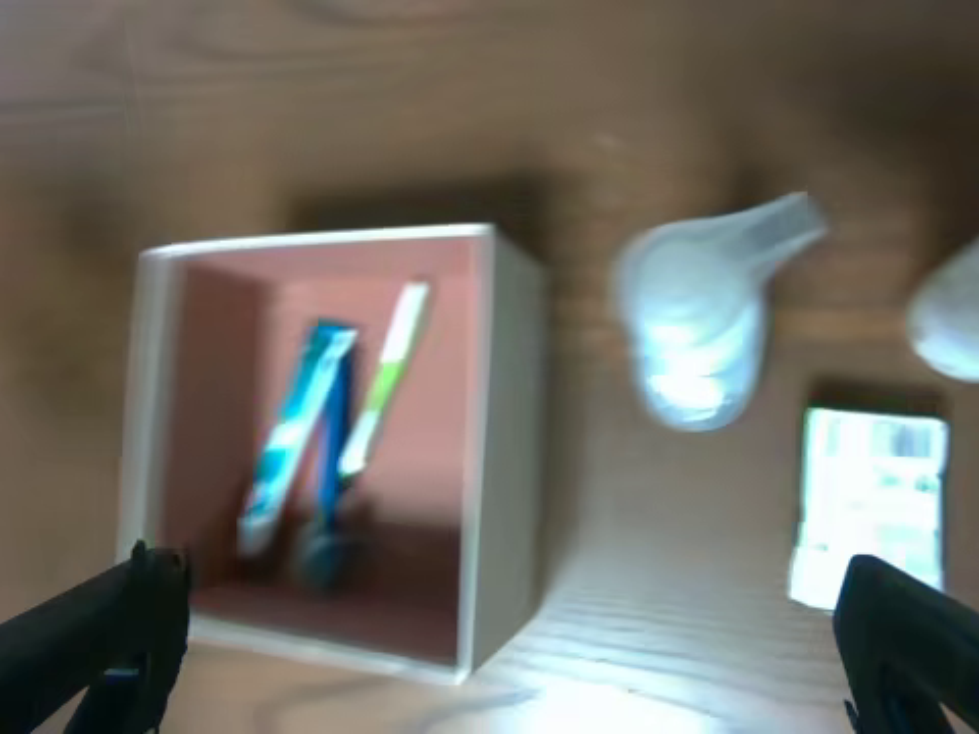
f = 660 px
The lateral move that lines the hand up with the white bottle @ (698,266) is 2.0 in to the right.
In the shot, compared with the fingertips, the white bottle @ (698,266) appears higher.
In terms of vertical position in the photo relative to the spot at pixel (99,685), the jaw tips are further up.
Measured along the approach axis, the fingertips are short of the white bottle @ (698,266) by 4.1 in.
